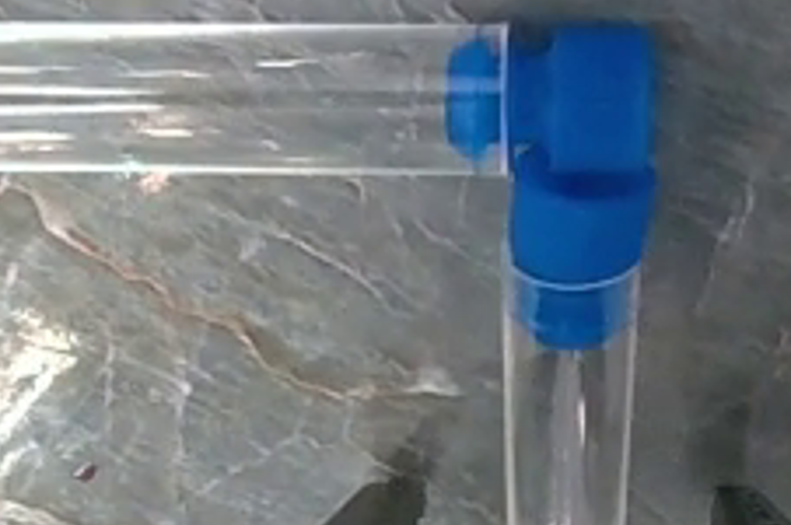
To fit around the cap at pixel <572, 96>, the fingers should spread 0.5 inches.
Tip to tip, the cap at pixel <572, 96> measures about 0.7 inches.
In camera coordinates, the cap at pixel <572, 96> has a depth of 4.4 inches.
